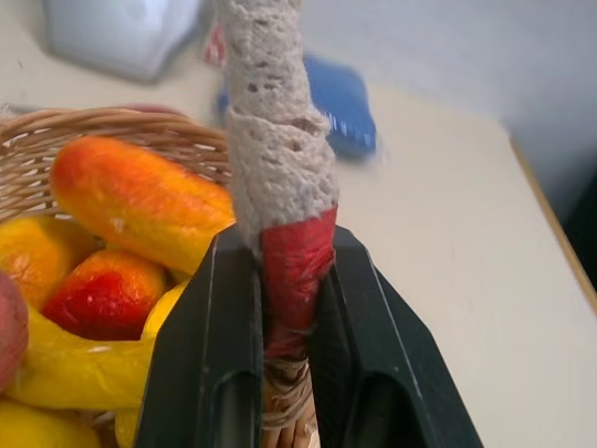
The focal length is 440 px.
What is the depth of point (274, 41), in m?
0.063
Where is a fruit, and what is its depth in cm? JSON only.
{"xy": [153, 208], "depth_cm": 18.1}
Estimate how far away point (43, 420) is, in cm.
14.3
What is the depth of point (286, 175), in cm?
6.4
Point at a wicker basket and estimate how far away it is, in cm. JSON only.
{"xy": [14, 149], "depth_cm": 21.3}
